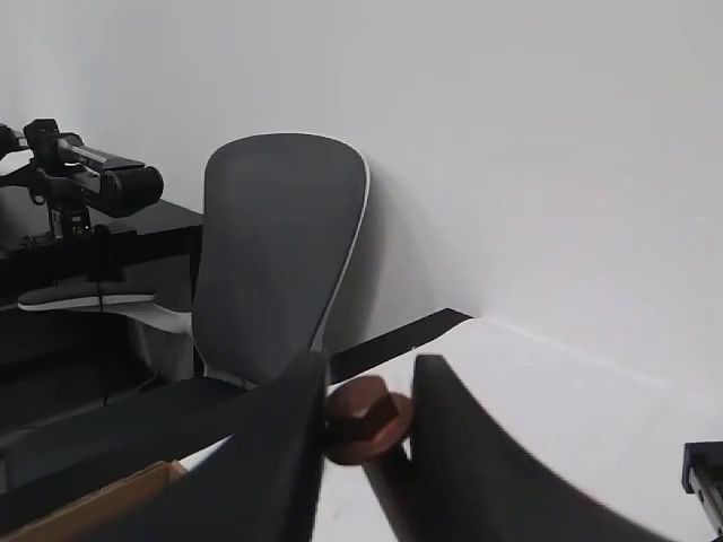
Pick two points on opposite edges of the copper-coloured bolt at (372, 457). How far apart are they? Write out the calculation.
Real size ≈ 1.5 cm
Edges: (331, 459), (407, 457)
Size in the image = sqrt((407 - 331)^2 + (459 - 457)^2) = 76 px
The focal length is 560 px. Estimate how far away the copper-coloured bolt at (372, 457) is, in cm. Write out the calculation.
Distance = focal length * real size / size in the image = 560 * 1.5 / 76 = 11.1 cm
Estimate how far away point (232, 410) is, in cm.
62.9
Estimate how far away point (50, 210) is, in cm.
120.8
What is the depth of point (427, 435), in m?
0.10
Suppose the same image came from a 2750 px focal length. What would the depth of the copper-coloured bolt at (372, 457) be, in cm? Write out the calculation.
Distance = focal length * real size / size in the image = 2750 * 1.5 / 76 = 54.3 cm
